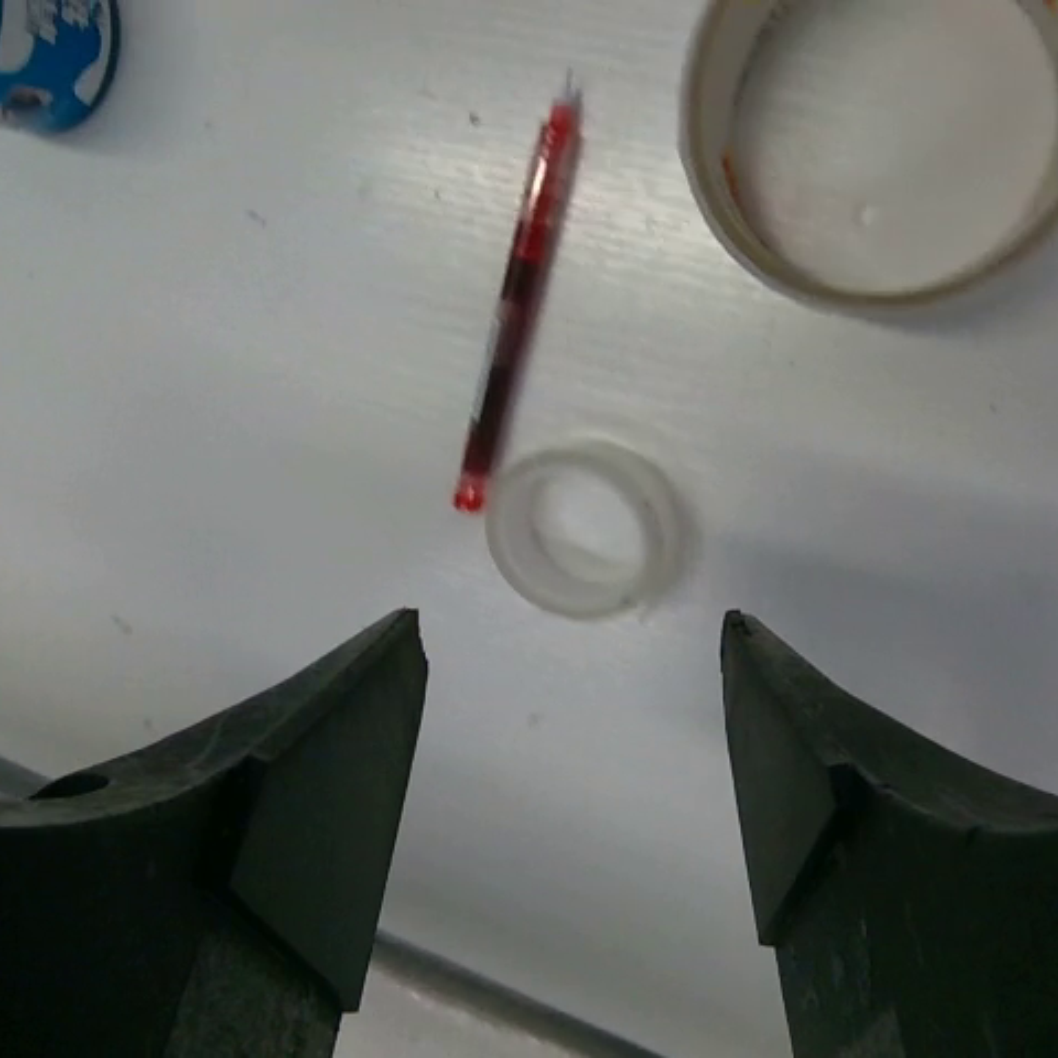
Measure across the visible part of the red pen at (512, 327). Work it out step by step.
True span ≈ 12.2 cm
Edge pixels: (466, 512), (573, 84)
Span in pixels = √((573 − 466)² + (512 − 84)²) = 441 px
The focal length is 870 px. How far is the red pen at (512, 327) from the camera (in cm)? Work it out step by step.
Distance from the camera = focal length × true span ÷ span in pixels = 870 × 12.2 ÷ 441 = 24.1 cm
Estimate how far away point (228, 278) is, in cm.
27.1
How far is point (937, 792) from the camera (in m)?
0.074
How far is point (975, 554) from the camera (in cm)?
22.6
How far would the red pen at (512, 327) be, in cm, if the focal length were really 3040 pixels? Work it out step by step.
Distance from the camera = focal length × true span ÷ span in pixels = 3040 × 12.2 ÷ 441 = 84.1 cm
